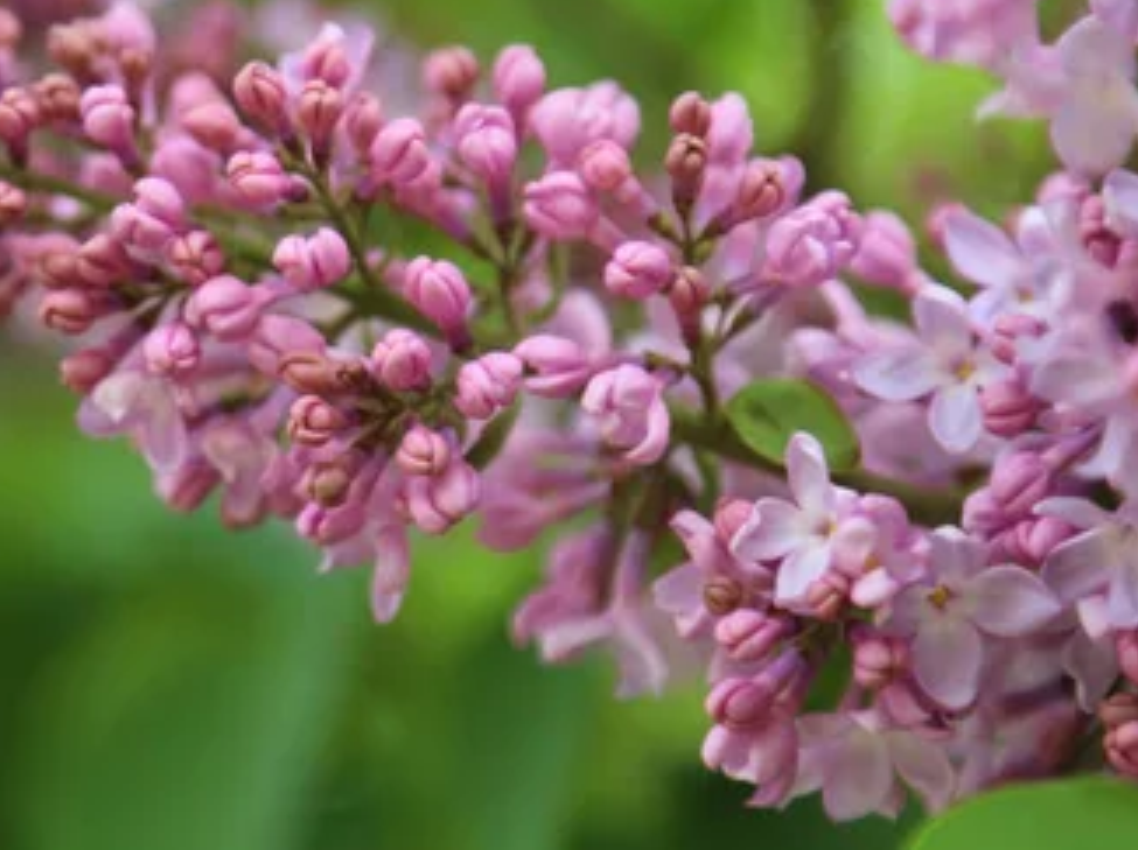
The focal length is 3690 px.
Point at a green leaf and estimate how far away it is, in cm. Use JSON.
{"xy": [793, 418], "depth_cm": 36.6}
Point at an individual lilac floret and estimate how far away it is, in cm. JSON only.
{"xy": [964, 613], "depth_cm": 34.6}
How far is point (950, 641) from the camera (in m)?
0.347
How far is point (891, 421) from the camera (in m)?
0.374
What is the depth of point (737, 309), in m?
0.377
